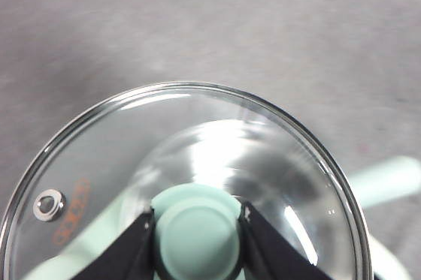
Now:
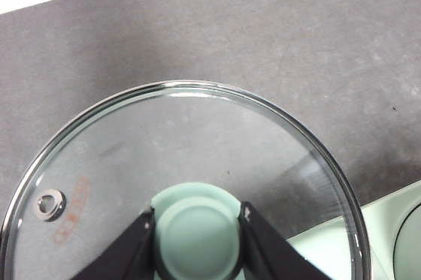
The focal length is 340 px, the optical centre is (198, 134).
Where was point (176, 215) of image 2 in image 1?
moved
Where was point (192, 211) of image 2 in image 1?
moved
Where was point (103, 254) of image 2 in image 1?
on the gripper
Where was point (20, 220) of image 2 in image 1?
moved
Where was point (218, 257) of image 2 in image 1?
moved
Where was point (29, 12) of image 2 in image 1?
out of view
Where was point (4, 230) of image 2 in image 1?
moved
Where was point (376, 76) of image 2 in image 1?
[118, 66]
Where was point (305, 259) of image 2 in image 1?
on the gripper
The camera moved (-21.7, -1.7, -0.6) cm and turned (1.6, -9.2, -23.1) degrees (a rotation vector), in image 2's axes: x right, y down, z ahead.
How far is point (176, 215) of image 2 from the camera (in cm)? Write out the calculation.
Same point in image 1: it moved, so can't triangulate
Estimated depth ≈ 10.6 cm
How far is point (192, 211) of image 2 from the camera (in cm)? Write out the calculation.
Same point in image 1: it moved, so can't triangulate
Estimated depth ≈ 10.7 cm
